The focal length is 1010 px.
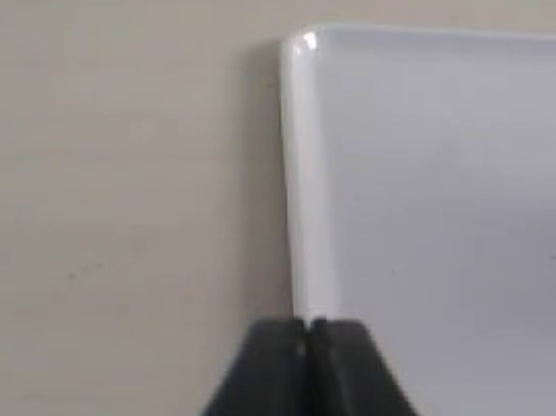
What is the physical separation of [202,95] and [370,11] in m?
0.13

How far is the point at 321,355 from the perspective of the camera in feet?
0.35

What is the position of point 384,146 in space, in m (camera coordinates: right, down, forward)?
(0.046, -0.027, 0.437)

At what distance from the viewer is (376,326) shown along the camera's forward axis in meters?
0.35

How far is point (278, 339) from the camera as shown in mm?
112

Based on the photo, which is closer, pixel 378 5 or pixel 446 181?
pixel 446 181

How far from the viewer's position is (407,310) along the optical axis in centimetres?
36.2

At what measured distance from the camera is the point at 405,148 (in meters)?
0.44

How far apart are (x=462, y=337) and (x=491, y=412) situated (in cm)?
3.3

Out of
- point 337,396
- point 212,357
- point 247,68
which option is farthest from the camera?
point 247,68

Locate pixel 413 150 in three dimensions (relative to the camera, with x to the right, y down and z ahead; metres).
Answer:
(0.059, -0.025, 0.438)

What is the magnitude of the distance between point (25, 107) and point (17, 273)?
0.341 feet

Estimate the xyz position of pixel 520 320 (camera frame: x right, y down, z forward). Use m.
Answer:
(0.086, 0.040, 0.363)

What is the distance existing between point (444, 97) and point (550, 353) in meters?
0.16

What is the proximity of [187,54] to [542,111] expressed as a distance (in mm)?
171

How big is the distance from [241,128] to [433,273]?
0.11 meters

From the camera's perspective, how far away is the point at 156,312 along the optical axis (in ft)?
1.16

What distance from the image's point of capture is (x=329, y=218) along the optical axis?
1.305 ft

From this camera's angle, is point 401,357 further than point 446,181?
No

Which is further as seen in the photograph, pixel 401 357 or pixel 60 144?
pixel 60 144

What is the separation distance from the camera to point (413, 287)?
14.63 inches

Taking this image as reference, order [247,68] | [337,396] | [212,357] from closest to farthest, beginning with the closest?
[337,396] < [212,357] < [247,68]

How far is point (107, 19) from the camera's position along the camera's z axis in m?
0.51
